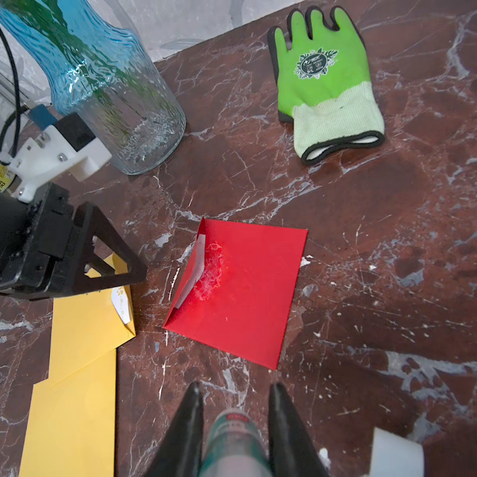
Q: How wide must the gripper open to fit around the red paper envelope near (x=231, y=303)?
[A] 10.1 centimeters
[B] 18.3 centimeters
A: [A] 10.1 centimeters
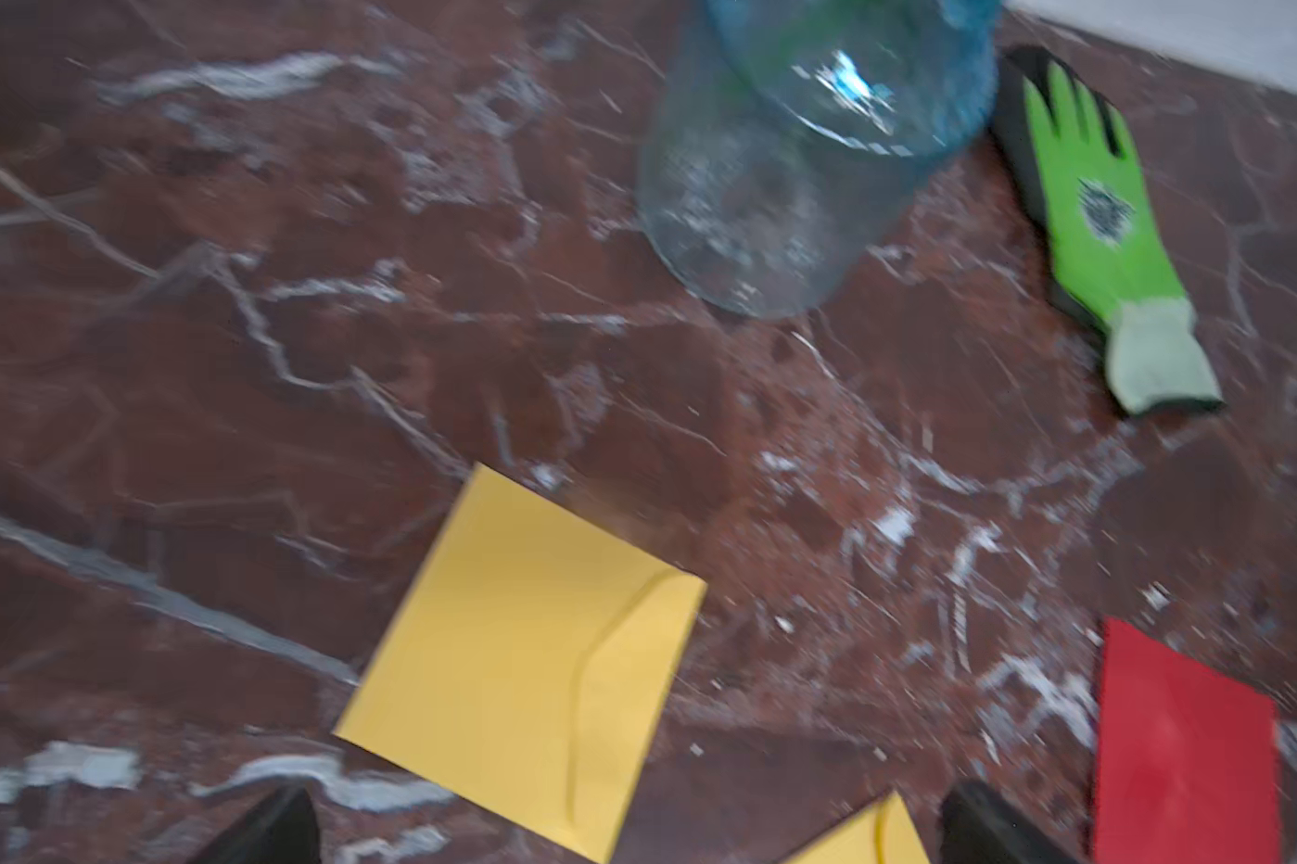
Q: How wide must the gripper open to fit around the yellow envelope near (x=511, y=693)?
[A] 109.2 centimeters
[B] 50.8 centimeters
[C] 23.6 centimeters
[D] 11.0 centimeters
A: [D] 11.0 centimeters
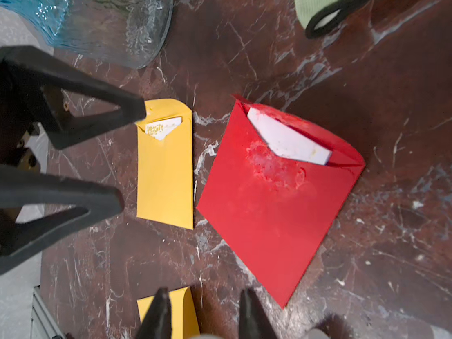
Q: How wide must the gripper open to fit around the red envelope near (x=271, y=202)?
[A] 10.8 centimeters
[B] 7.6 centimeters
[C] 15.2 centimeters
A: [A] 10.8 centimeters
